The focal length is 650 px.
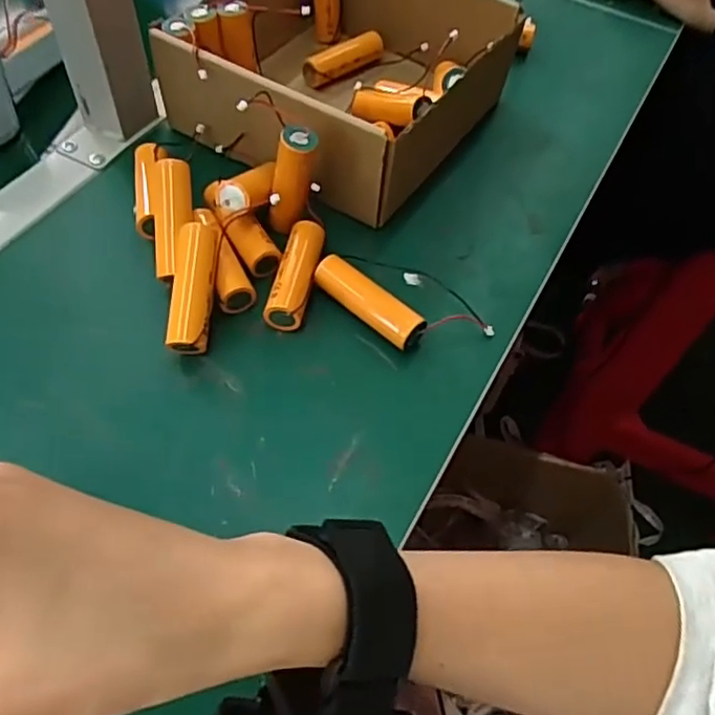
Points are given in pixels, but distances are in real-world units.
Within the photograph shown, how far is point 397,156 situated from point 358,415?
0.161 meters

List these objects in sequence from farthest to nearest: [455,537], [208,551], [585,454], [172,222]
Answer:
[585,454] → [455,537] → [172,222] → [208,551]

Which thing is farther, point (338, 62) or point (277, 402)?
point (338, 62)

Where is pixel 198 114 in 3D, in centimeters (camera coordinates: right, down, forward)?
(-10.8, -16.6, 44.5)

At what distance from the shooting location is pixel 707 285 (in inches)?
32.03

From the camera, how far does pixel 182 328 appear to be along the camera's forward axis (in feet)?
1.157

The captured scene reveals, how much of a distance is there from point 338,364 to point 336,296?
43 millimetres

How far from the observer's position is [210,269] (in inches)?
14.48

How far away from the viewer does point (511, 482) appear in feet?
3.075

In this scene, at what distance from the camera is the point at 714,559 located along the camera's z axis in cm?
25.5

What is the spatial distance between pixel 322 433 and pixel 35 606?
203mm

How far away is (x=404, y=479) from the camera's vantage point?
1.091ft

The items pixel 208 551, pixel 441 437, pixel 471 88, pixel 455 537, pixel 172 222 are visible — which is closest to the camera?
pixel 208 551

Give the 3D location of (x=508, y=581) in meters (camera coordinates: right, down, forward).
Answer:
(0.051, 0.075, 0.219)

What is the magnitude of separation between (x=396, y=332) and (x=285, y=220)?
0.352ft

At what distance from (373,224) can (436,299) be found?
6.8 centimetres

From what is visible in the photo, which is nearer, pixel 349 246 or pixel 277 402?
pixel 277 402

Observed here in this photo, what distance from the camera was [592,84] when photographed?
570 mm

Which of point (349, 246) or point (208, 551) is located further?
point (349, 246)

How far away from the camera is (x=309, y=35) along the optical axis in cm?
55.4

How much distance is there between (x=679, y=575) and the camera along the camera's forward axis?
24.7cm

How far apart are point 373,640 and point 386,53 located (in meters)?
0.486

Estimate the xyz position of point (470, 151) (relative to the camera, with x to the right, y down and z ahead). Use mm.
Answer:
(88, -160, 506)
